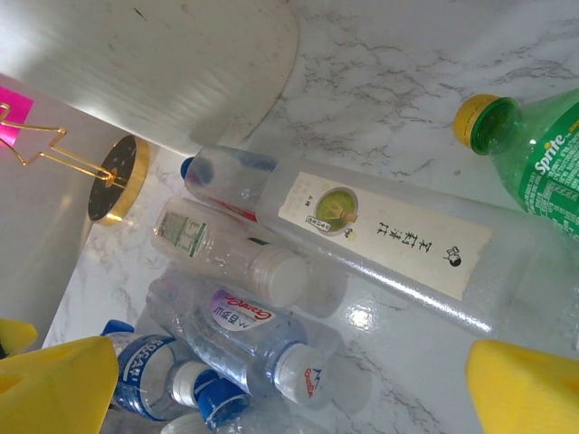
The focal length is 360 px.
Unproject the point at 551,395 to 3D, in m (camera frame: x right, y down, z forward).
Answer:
(0.049, 0.033, 0.065)

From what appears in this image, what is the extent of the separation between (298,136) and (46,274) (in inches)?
22.15

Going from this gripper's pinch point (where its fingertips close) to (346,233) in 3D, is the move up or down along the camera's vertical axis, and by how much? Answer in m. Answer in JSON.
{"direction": "up", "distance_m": 0.029}

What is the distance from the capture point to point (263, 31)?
34.1 cm

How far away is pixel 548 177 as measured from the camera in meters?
0.14

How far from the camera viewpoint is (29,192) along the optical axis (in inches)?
23.60

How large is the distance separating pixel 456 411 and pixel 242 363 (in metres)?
0.12

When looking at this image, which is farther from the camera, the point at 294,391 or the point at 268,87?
the point at 268,87

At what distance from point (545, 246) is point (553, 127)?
1.97 inches

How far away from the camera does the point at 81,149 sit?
2.057 ft

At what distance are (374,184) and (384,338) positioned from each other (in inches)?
3.80

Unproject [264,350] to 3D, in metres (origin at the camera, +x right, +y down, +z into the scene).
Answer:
(-0.015, 0.079, 0.215)

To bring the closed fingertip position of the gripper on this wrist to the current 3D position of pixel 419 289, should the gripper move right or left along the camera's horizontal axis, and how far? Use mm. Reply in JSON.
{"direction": "right", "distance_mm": 57}

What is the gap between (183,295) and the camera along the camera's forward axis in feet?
0.93

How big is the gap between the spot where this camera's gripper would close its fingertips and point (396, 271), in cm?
9.0

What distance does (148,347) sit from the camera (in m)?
0.28

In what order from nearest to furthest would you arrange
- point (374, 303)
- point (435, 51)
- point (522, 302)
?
1. point (522, 302)
2. point (374, 303)
3. point (435, 51)

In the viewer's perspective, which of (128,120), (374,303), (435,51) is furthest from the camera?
(128,120)

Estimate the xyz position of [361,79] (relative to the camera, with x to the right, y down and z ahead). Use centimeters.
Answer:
(6.2, -12.2, 30.6)

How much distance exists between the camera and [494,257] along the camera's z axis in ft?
0.47

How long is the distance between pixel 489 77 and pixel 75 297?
24.05 inches

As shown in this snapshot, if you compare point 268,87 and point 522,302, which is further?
point 268,87

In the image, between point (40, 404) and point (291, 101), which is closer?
point (40, 404)

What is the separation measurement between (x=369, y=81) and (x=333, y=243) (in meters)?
0.17

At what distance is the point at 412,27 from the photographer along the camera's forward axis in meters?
0.29

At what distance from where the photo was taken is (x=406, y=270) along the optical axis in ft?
0.54

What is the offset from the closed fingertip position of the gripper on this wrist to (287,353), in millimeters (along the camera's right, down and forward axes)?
(-2, 43, 119)
